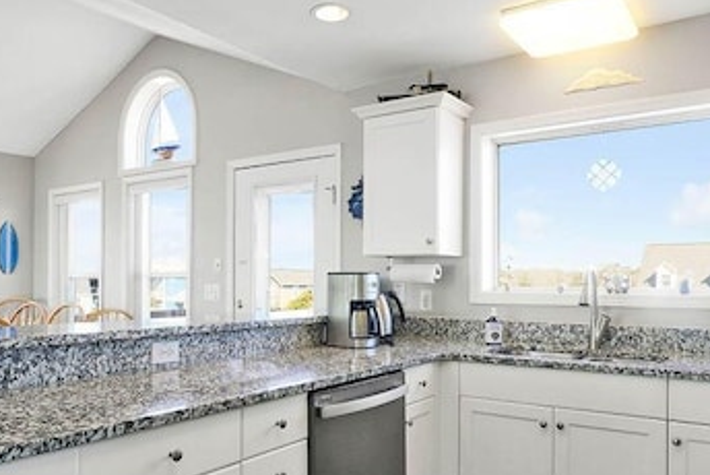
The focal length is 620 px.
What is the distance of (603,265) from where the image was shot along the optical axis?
312cm

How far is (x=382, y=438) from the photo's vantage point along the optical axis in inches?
92.3

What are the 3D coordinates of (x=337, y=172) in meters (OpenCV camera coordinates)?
(-0.11, -0.40, 3.97)

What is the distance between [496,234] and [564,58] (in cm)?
95

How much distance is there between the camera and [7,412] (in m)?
1.52

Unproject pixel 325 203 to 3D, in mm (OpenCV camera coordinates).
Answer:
(-196, -210, 4052)

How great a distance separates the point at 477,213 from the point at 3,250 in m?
4.65

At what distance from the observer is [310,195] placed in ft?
13.7

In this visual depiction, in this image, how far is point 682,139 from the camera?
297 centimetres

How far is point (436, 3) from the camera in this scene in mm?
2745

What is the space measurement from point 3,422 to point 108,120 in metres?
4.46

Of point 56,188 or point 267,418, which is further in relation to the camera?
point 56,188

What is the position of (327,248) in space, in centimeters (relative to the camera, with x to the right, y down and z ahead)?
(-18, 8, 405)

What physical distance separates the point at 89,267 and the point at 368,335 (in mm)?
3637

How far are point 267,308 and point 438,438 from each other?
6.18 ft

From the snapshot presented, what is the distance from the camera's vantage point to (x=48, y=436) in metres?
1.29

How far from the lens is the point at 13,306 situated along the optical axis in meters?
6.07

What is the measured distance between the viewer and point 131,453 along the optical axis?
57.1 inches

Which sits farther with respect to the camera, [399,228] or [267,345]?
[399,228]

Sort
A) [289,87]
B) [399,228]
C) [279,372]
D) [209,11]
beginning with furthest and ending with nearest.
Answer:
[289,87], [399,228], [209,11], [279,372]

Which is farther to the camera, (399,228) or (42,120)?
(42,120)

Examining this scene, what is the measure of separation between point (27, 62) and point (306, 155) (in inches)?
97.8

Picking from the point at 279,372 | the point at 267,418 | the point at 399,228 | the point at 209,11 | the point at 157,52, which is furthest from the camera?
the point at 157,52
